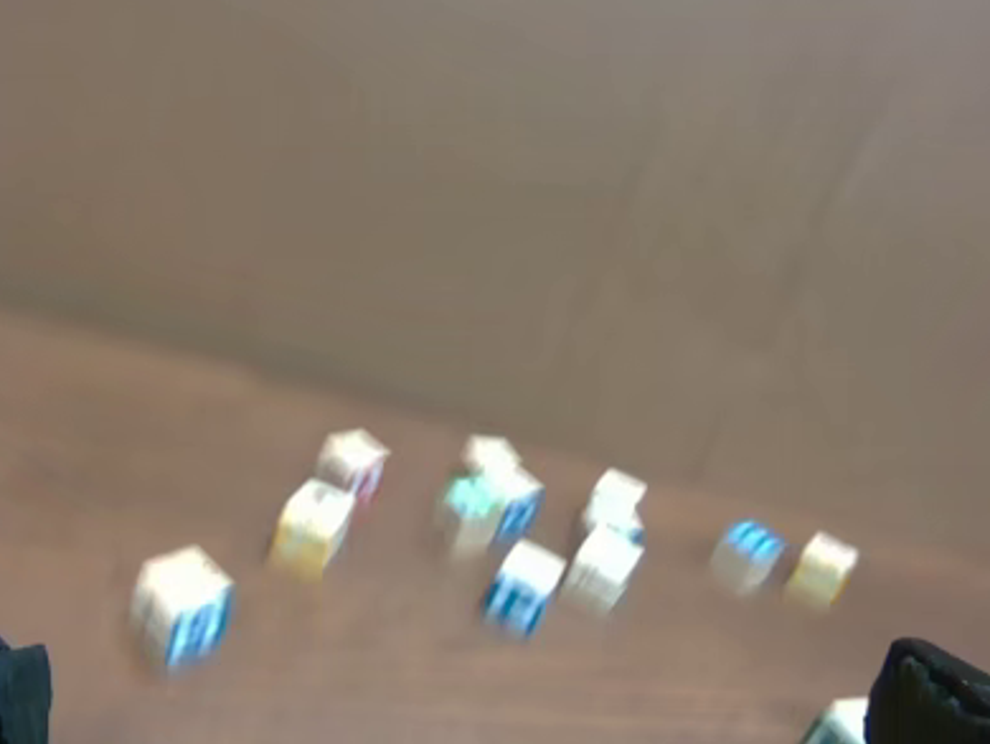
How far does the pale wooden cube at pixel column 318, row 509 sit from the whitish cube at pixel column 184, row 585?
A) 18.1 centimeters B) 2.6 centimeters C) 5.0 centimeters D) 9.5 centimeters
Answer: D
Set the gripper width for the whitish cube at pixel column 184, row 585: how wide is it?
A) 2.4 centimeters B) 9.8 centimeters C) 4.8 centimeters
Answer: C
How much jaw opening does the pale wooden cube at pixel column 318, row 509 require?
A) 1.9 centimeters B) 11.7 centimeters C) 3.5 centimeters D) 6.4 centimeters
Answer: C
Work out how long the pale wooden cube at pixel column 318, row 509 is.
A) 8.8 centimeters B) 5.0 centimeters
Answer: B
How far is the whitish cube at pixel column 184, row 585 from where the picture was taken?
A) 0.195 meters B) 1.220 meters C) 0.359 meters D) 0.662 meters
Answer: C
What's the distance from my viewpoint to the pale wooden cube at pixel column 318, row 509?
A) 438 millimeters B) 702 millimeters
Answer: A
